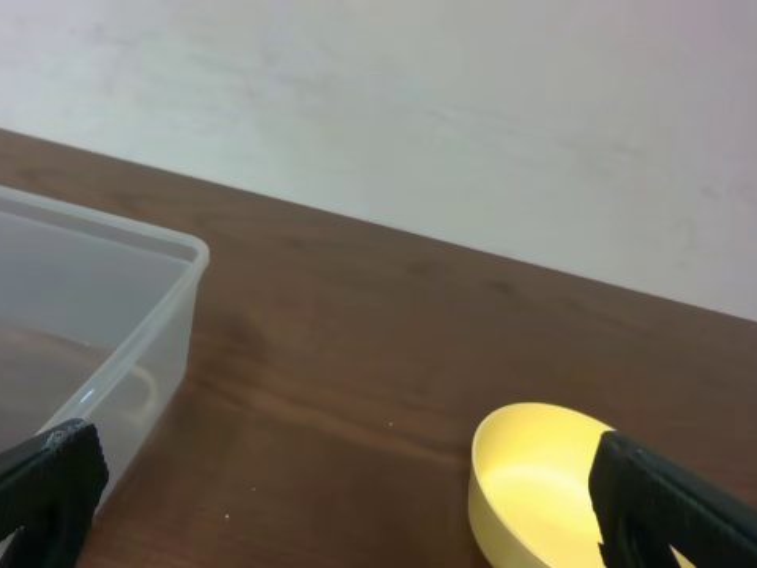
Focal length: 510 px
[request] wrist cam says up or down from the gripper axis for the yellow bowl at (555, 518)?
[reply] down
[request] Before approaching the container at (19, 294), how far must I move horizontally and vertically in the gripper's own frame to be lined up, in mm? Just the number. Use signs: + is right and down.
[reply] [-214, 76]
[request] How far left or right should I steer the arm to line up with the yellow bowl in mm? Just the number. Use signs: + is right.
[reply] 128
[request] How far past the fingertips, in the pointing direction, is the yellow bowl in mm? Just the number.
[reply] 146
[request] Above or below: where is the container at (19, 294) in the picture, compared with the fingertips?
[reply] above
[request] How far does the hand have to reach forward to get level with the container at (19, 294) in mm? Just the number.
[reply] 230
